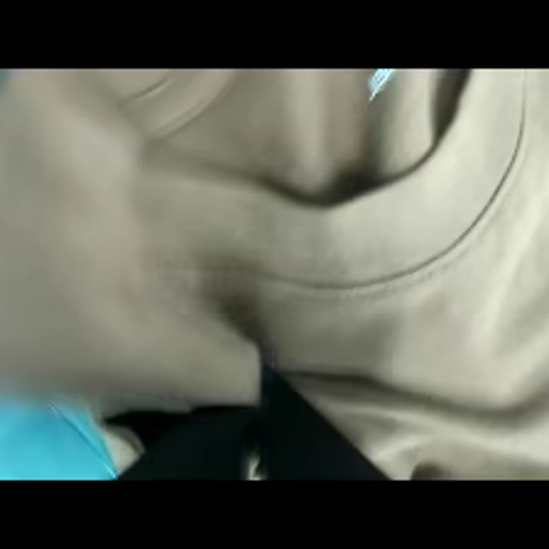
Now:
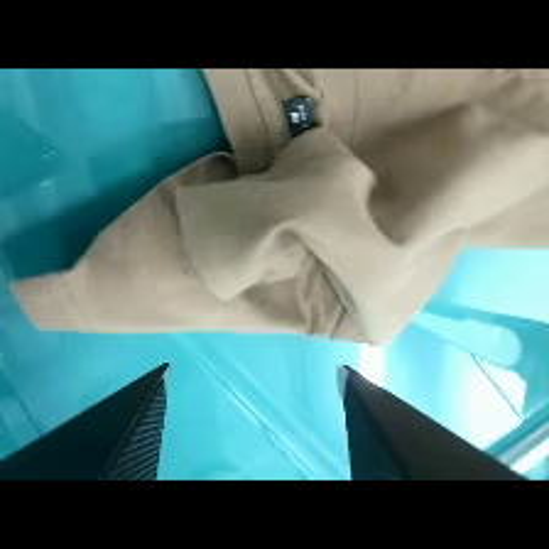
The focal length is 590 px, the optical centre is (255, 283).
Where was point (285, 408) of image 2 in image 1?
out of view
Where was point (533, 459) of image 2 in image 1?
out of view
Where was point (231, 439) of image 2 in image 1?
out of view
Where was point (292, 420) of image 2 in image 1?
out of view
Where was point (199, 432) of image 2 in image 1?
out of view
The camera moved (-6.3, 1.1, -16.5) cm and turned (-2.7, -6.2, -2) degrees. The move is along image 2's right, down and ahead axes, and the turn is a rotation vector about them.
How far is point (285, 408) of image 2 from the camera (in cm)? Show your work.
Match in image 1: out of view, so can't triangulate
Estimated depth ~ 37.5 cm
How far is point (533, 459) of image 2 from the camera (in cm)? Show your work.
Match in image 1: out of view, so can't triangulate
Estimated depth ~ 58.5 cm
